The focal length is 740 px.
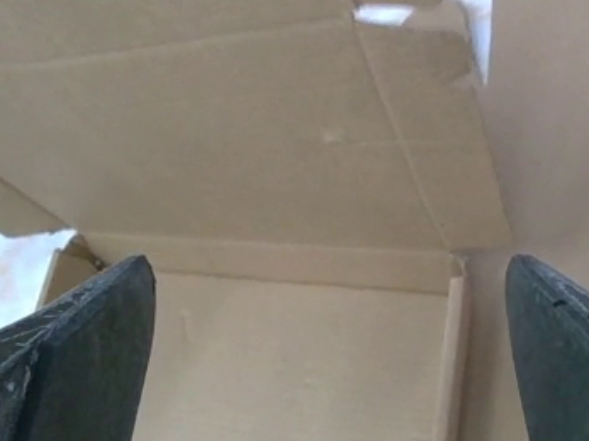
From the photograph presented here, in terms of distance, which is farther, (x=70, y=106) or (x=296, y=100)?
(x=70, y=106)

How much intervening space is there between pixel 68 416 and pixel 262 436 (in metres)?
0.247

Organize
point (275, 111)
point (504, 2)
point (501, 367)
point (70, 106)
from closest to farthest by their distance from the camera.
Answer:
point (275, 111) < point (70, 106) < point (501, 367) < point (504, 2)

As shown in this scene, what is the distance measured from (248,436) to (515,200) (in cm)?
16.2

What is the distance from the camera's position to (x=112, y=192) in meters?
0.314

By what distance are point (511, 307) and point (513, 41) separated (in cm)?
23.2

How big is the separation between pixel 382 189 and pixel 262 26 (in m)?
0.082

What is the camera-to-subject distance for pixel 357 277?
0.324 meters

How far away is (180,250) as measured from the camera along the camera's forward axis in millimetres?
359

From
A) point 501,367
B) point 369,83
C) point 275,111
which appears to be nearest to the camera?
point 369,83

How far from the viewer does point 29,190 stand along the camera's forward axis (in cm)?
32.8

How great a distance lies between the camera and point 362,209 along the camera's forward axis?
0.896ft

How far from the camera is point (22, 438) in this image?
0.092 meters

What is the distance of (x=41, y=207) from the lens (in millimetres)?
345

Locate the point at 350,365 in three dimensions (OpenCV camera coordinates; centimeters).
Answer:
(2.6, 6.4, 33.2)

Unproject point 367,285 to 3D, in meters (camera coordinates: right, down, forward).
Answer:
(0.033, 0.028, 0.325)

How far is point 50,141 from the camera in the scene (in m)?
0.283

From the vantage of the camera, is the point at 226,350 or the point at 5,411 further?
the point at 226,350

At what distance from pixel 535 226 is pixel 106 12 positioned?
19.5 cm

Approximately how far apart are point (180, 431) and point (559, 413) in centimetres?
27.9

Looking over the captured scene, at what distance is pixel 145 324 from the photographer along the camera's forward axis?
146 mm

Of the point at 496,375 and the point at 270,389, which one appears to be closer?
the point at 496,375

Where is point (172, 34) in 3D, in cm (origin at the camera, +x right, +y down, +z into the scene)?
(-3.5, -5.3, 20.9)
